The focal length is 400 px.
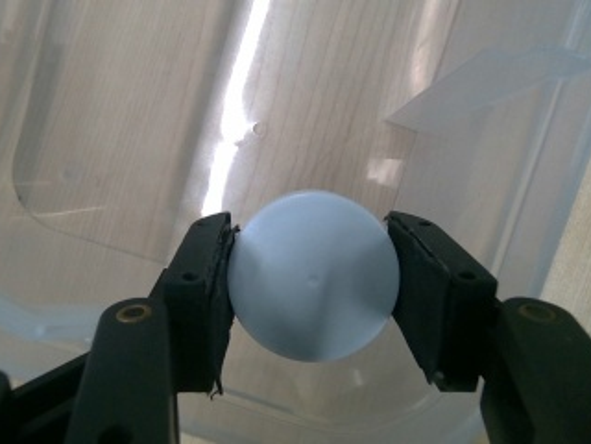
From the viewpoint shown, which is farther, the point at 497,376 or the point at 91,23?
the point at 91,23

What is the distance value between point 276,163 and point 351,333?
0.363ft

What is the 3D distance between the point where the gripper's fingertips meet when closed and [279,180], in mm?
75

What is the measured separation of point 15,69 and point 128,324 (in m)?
0.173

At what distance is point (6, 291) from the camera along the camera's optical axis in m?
0.183

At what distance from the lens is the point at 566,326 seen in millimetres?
67

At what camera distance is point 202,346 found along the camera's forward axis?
0.241ft

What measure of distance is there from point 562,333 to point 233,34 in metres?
0.166

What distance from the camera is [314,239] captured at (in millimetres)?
86

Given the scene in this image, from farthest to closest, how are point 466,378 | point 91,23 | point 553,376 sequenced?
point 91,23 → point 466,378 → point 553,376

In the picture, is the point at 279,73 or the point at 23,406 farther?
the point at 279,73

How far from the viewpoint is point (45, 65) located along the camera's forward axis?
0.175 m

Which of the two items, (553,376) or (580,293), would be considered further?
(580,293)

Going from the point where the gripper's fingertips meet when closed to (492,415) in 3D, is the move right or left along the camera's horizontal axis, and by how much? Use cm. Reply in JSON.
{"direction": "right", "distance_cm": 3.3}

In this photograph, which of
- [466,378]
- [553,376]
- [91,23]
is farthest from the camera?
[91,23]

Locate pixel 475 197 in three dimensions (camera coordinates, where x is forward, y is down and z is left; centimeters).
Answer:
(18.6, -1.1, -8.1)

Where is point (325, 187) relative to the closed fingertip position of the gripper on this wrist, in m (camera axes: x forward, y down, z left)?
(0.070, -0.023, -0.012)

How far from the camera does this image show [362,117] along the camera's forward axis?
0.597 ft

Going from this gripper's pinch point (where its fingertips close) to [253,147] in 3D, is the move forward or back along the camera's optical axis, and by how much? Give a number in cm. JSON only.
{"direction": "forward", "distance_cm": 6.7}

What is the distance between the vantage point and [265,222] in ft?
0.285

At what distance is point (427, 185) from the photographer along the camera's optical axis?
185mm

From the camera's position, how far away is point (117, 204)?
182 millimetres

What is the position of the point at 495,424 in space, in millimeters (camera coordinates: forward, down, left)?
(71, 35, -34)

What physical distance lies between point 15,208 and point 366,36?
0.591ft

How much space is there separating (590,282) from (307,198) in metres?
0.171

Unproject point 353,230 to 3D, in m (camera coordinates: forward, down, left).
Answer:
(0.087, 0.002, -0.012)

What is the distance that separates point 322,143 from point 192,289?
4.92 inches
